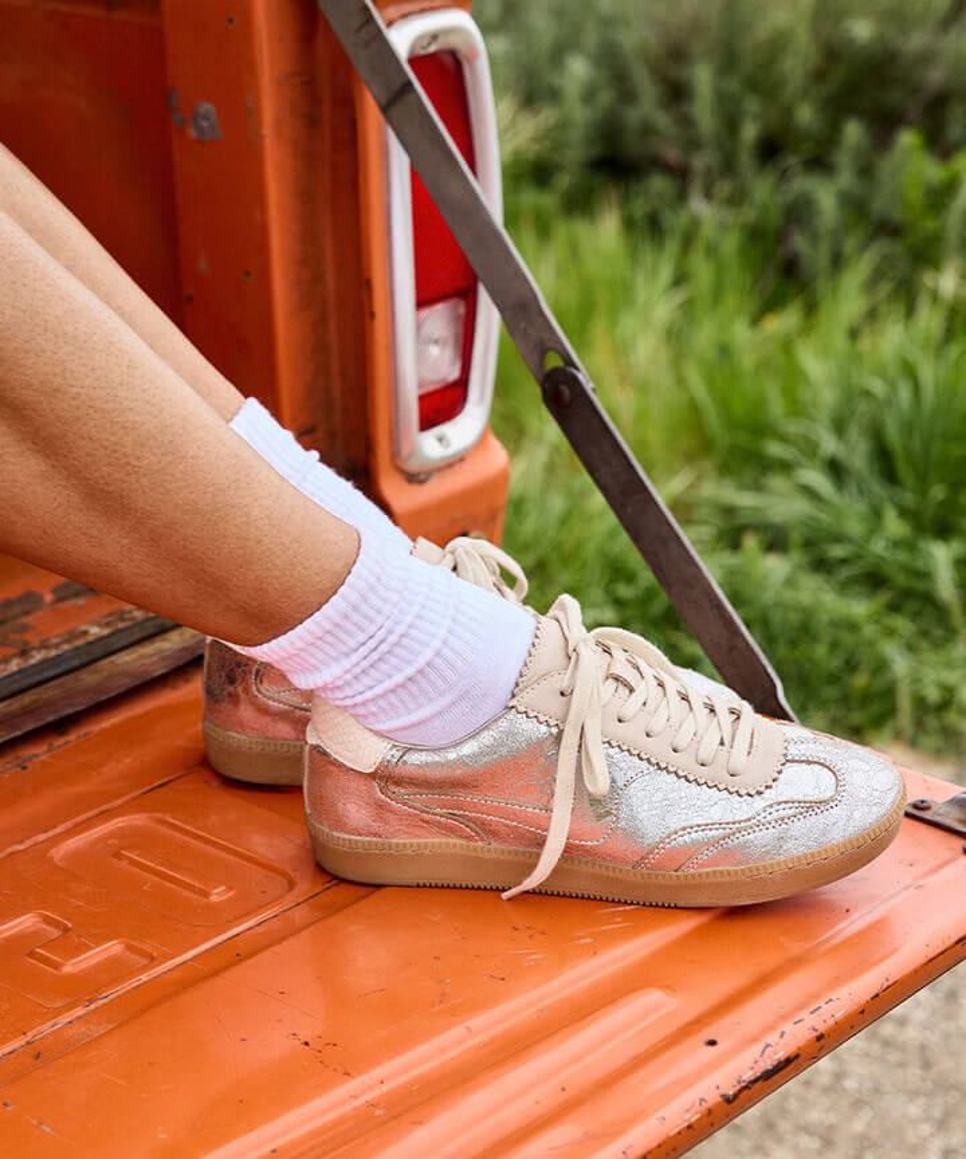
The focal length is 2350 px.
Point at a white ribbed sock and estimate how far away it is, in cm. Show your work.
Position in the image: (408, 648)
Opposite edges: (242, 648), (521, 661)
Size in pixels = √((521 - 242)² + (661 - 648)²) = 279 px
True size ≈ 12.1 cm
Distance = focal length × true size / size in pixels = 2350 × 12.1 / 279 = 101.9 cm
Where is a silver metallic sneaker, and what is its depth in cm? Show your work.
Position in the image: (283, 710)
Opposite edges: (207, 734), (525, 589)
Size in pixels = √((525 - 207)² + (734 - 589)²) = 349 px
True size ≈ 16.9 cm
Distance = focal length × true size / size in pixels = 2350 × 16.9 / 349 = 113.8 cm
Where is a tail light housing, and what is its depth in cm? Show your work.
Position in the image: (434, 254)
Opposite edges: (438, 467), (450, 8)
Size in pixels = √((450 - 438)² + (467 - 8)²) = 459 px
True size ≈ 24.5 cm
Distance = focal length × true size / size in pixels = 2350 × 24.5 / 459 = 125.4 cm
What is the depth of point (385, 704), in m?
1.025
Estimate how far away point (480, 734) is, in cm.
103.6
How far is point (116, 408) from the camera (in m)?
0.911
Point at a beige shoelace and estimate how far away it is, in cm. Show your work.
Position in the image: (647, 696)
Opposite edges: (505, 895), (671, 664)
Size in pixels = √((671 - 505)² + (895 - 664)²) = 284 px
True size ≈ 12.7 cm
Distance = focal length × true size / size in pixels = 2350 × 12.7 / 284 = 105.1 cm
